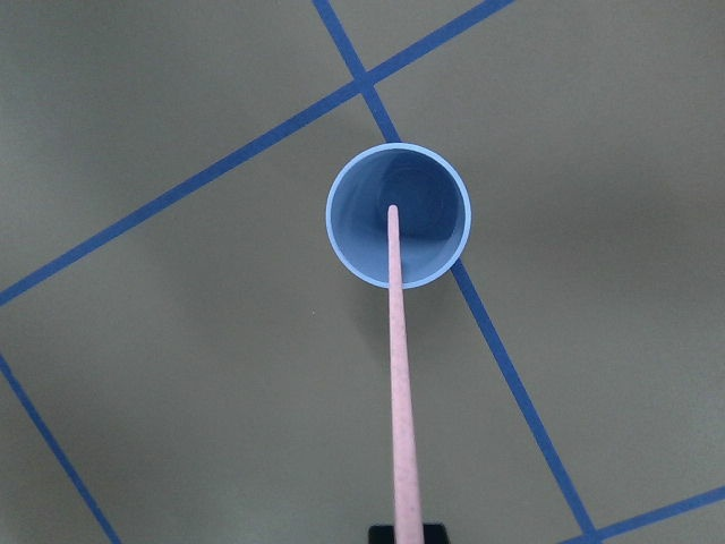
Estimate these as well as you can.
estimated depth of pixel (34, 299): 17.7 inches
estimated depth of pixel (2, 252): 17.5 inches
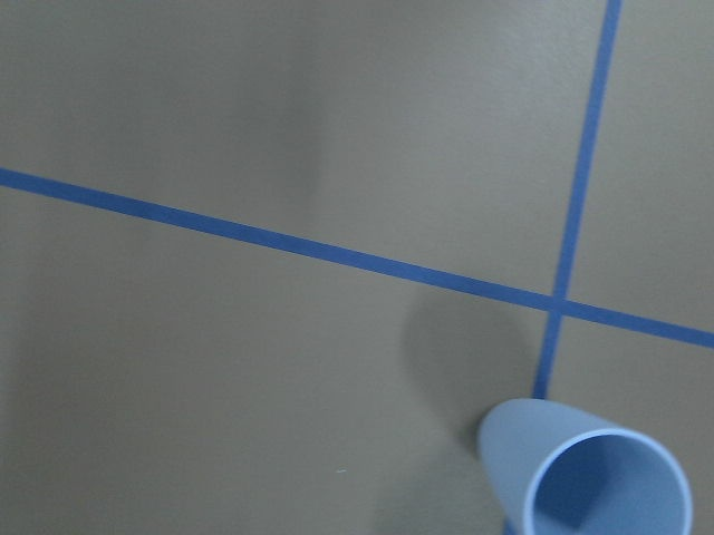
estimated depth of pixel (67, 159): 12.2 inches
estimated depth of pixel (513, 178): 13.1 inches
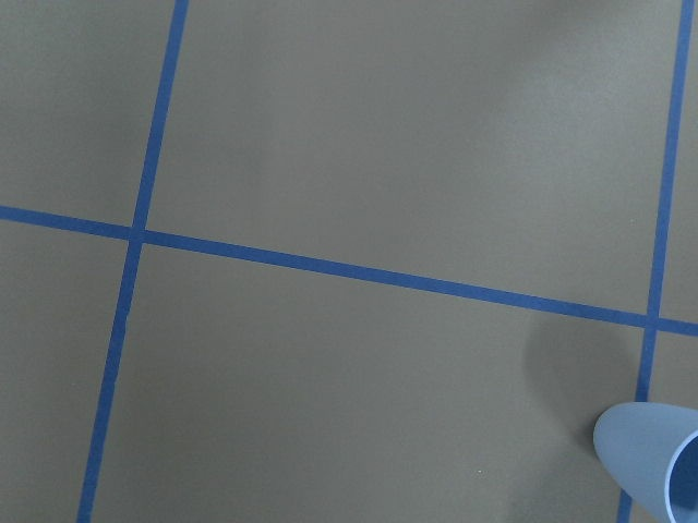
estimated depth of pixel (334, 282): 15.1 inches
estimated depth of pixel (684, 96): 15.8 inches
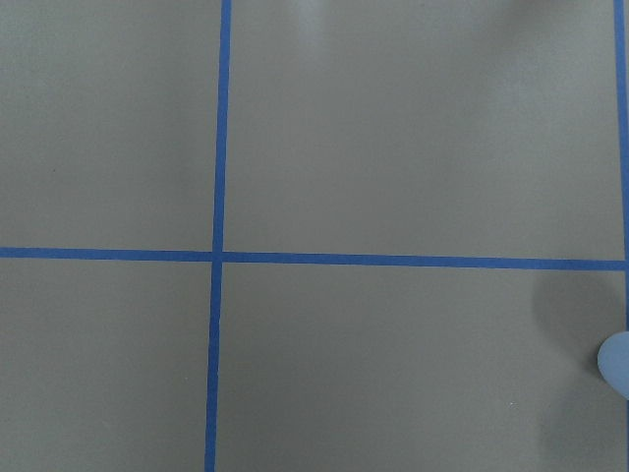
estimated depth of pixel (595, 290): 17.3 inches
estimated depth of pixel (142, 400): 17.1 inches
